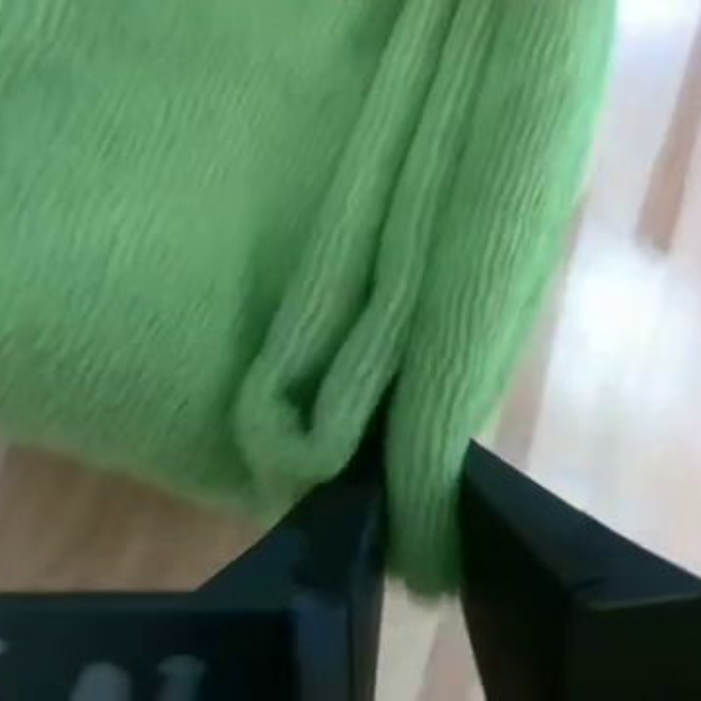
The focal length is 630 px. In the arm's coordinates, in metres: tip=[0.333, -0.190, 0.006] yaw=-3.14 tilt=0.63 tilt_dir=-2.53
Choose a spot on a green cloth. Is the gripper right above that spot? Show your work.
Green cloth: pixel (125, 222)
Going straight down, the gripper lands at: (357, 453)
Gap right in the picture ≈ -0.046 m
Gap up in the picture ≈ 0.039 m
Picture right, in the arm's axes = (cos(yaw), sin(yaw)) = (cos(-3.14), sin(-3.14)) = (-1.000, -0.002)
Picture up, in the arm's axes = (-sin(yaw), cos(yaw)) = (0.002, -1.000)
Move = gap right × picture right + gap up × picture up = -0.046 × (-1.000, -0.002) + 0.039 × (0.002, -1.000) = (0.046, -0.039) m
Goal = tip + move = (0.333, -0.190) + (0.046, -0.039) = (0.379, -0.229) m
Length of the move = √(0.046² + (-0.039)²) = 0.060 m
Lined up (within 0.02 m)? 0.060 ≥ 0.02, so no
